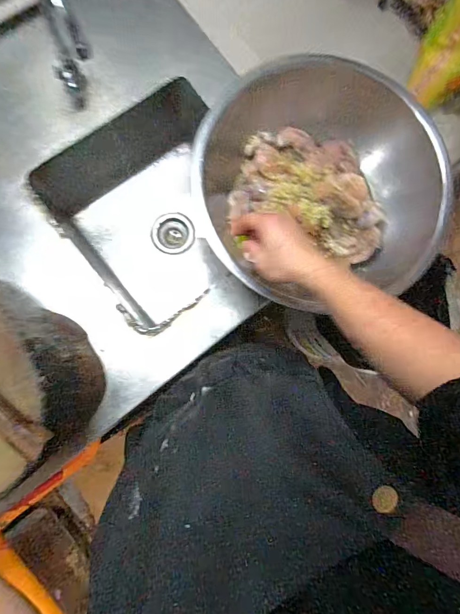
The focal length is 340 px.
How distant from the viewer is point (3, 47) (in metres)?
0.717

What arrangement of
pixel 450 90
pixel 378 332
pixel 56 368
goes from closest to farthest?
pixel 378 332, pixel 56 368, pixel 450 90

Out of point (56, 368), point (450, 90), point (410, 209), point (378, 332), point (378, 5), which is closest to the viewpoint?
point (378, 332)

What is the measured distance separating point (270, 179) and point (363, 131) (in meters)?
0.220

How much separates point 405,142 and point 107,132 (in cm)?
62.4

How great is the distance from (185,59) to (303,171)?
1.400ft

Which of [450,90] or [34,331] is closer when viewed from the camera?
[34,331]

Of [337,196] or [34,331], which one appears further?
[337,196]

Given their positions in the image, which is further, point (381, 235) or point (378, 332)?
point (381, 235)

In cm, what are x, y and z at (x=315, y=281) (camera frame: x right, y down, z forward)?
(10.2, -2.9, 40.6)

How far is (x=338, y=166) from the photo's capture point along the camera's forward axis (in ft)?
2.392

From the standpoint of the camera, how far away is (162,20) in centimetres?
80.2

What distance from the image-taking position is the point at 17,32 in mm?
716

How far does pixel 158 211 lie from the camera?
0.962m

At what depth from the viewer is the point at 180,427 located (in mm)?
387

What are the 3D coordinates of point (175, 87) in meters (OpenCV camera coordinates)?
(-0.122, -0.493, 0.777)

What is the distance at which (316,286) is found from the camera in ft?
1.329

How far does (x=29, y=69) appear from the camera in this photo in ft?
2.469

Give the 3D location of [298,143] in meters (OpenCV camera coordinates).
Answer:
(0.141, -0.333, 0.698)

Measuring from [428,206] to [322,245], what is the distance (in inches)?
8.09

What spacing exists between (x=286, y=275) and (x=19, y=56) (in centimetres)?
77.8

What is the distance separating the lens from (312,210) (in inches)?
25.29

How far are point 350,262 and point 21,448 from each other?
2.033ft
